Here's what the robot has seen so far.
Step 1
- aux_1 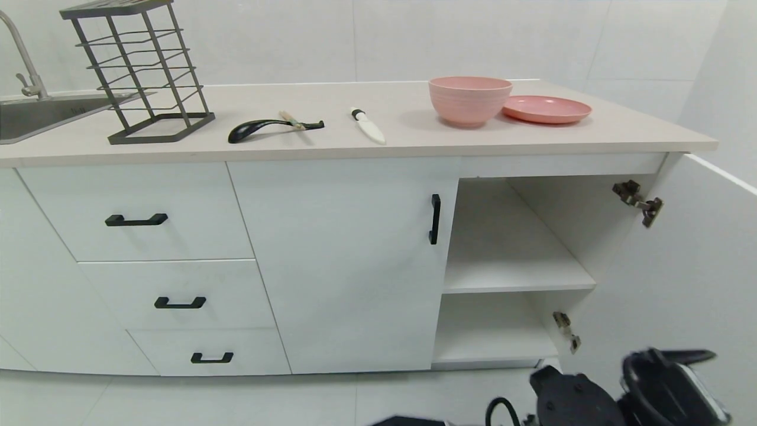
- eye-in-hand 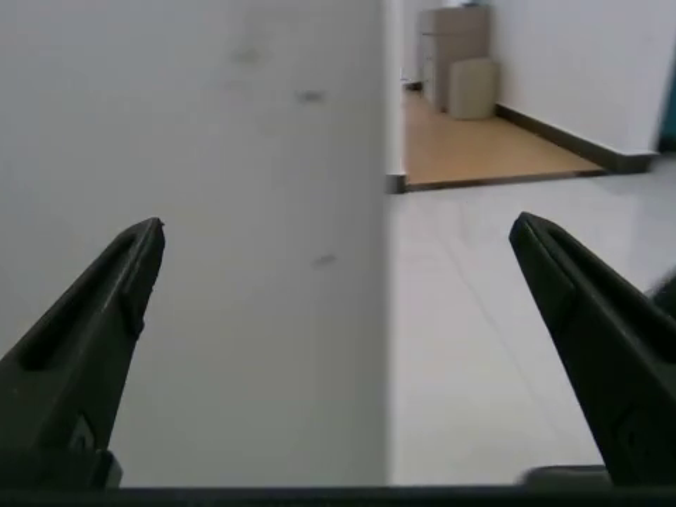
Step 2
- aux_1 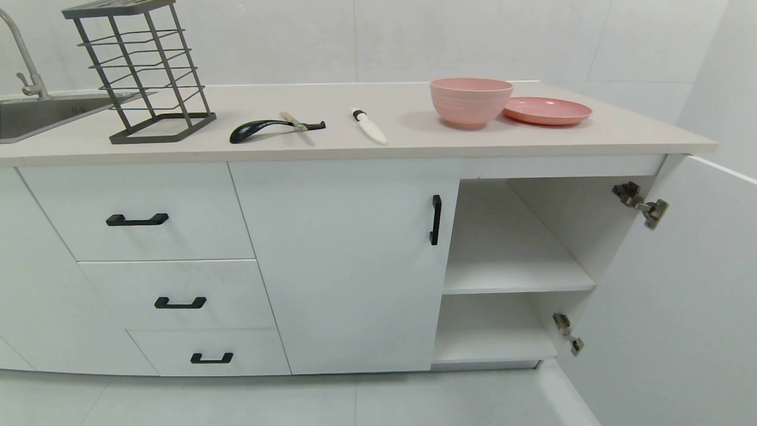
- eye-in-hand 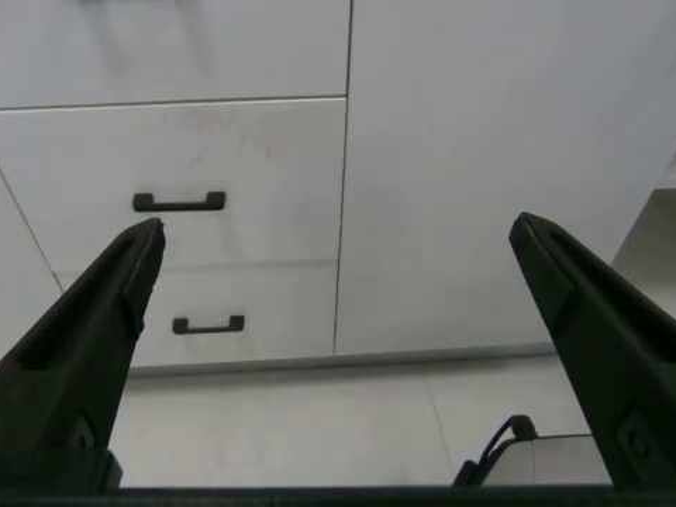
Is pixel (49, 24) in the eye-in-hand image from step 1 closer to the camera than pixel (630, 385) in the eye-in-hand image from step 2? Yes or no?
No.
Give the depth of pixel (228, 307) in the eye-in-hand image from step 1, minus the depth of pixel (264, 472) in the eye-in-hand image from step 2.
-12.2 inches.
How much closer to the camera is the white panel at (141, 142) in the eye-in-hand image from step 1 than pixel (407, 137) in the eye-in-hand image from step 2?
6.7 inches.
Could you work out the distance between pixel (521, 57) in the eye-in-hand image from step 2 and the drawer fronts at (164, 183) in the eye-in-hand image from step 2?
15.5 inches.
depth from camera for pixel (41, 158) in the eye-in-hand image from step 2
18.5 inches.
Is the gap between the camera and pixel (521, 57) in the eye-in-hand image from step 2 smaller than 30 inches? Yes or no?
Yes.
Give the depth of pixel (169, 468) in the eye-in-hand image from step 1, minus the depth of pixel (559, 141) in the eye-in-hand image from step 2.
-3.0 inches.
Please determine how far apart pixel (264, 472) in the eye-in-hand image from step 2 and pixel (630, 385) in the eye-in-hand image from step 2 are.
28.5 inches.
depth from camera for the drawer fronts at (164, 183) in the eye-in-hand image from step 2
19.9 inches.
